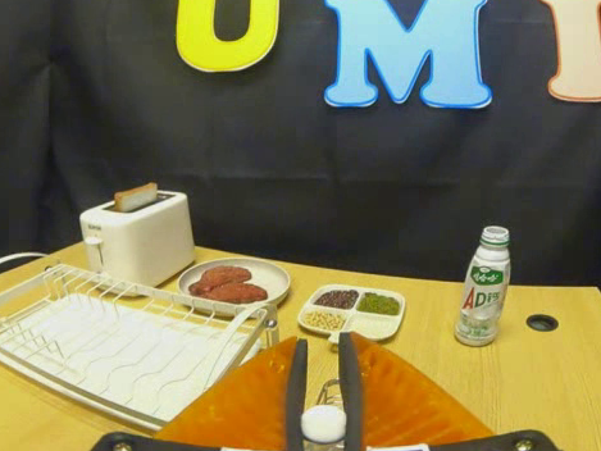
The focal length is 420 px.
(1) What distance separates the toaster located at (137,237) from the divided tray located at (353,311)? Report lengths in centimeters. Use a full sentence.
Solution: The estimated distance from the divided tray located at (353,311) to the toaster located at (137,237) is 37.3 centimeters.
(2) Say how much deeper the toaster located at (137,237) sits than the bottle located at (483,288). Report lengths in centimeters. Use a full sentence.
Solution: The toaster located at (137,237) sits deeper in the scene than the bottle located at (483,288), by 15.5 centimeters.
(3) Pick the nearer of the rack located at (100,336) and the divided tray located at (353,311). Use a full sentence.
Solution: Looking at the rack located at (100,336) and the divided tray located at (353,311), what sits nearer the lens is the rack.
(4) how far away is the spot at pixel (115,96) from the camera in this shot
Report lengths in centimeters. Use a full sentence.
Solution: The range from the camera to the spot at pixel (115,96) is 95.2 centimeters.
